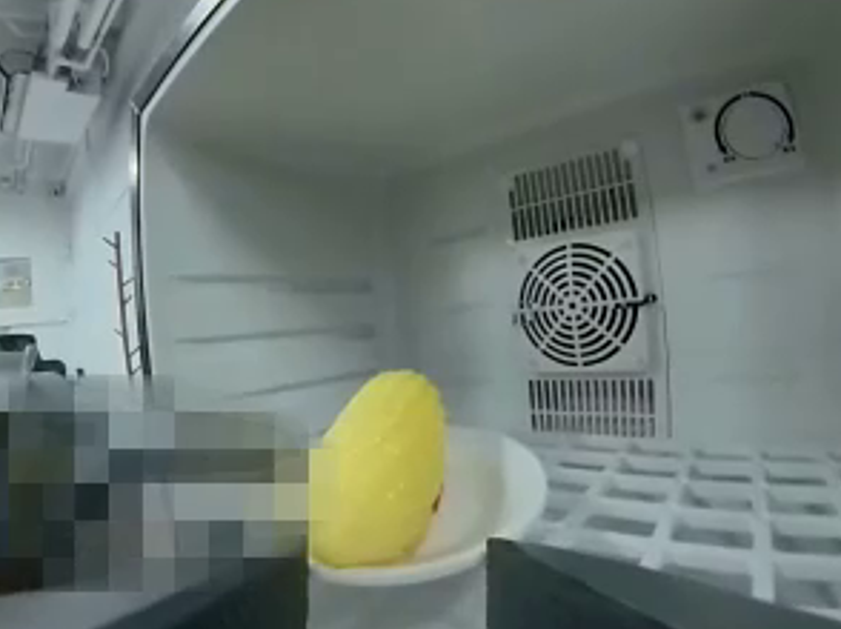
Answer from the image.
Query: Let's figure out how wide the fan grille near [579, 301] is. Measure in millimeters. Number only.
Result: 76
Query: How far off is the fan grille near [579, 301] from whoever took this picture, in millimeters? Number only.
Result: 262
